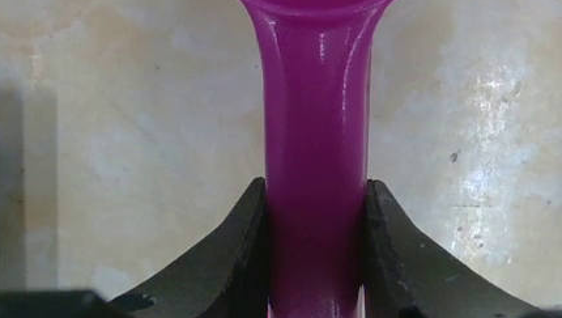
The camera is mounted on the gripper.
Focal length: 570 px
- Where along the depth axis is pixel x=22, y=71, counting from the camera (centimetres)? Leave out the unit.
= 15.5
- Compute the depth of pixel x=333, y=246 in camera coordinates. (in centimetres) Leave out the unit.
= 13.0
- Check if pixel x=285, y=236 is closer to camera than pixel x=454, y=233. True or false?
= true
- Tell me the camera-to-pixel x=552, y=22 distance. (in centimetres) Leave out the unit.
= 15.3
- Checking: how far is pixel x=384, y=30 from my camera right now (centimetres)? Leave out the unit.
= 15.3
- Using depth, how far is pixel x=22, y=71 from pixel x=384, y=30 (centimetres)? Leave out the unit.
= 9.9
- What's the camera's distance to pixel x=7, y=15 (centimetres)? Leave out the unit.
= 15.1
